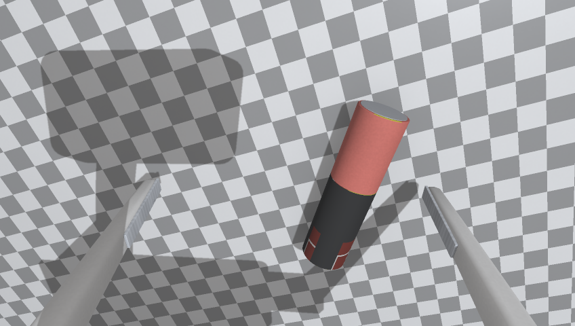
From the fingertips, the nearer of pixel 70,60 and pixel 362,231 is pixel 362,231.
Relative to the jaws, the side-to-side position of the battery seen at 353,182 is 0.022 meters to the right.
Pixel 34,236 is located 0.130 meters from the end effector's fingertips.
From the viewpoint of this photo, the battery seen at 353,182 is 0.120 meters away.
